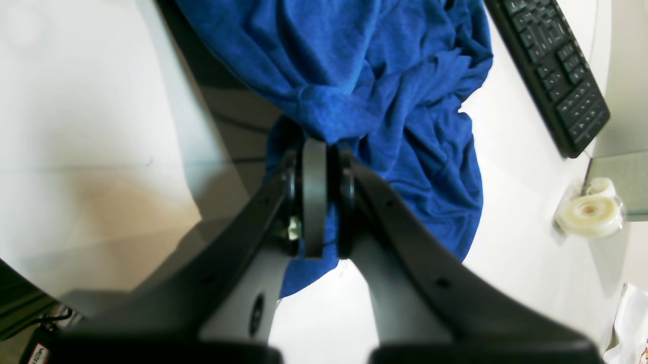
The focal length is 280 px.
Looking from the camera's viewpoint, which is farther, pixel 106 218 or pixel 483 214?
pixel 483 214

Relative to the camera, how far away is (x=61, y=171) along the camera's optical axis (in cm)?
17.2

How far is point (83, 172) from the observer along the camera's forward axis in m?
0.176

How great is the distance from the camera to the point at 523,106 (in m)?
0.375

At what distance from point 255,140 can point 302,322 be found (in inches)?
5.96

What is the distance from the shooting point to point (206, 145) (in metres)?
0.208

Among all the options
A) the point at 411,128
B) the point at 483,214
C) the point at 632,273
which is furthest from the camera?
the point at 632,273

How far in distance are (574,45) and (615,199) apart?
229 mm

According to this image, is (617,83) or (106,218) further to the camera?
(617,83)

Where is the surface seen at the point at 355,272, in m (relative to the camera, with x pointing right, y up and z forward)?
(0.028, -0.081, 0.248)

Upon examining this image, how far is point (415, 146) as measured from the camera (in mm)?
239

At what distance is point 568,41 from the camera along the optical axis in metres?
0.394

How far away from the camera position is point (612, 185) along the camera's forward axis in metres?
0.367

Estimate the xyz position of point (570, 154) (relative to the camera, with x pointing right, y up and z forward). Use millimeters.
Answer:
(349, 39, 390)

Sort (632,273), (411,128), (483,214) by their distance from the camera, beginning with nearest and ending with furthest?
(411,128) → (483,214) → (632,273)

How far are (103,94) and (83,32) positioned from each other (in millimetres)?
43

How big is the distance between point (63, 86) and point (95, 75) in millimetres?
20

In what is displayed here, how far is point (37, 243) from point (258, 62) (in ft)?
0.561

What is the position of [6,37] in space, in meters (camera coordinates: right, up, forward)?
(-0.196, 0.090, 0.166)

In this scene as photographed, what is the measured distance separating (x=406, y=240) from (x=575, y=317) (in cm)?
48.6

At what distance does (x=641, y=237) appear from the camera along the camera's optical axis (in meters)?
0.493

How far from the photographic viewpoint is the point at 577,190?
1.343 feet

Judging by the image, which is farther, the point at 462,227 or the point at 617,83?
the point at 617,83
